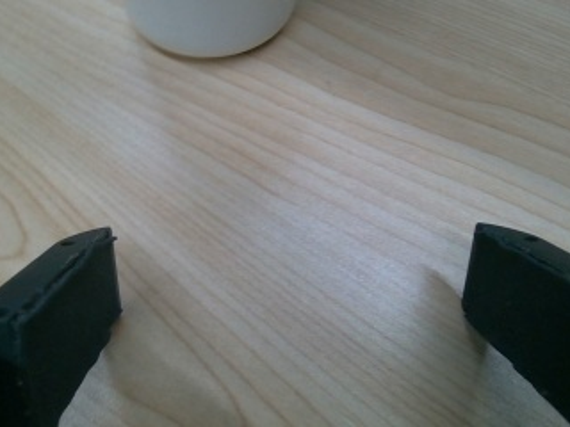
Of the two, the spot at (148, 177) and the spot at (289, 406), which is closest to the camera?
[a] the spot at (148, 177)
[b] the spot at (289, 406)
[b]
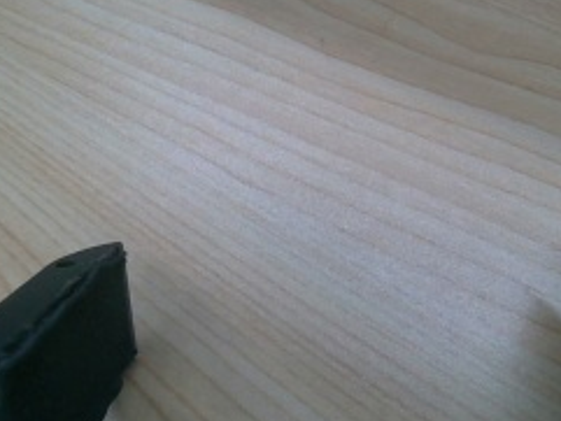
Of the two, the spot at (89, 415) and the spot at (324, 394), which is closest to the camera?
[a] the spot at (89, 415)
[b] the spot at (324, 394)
[a]
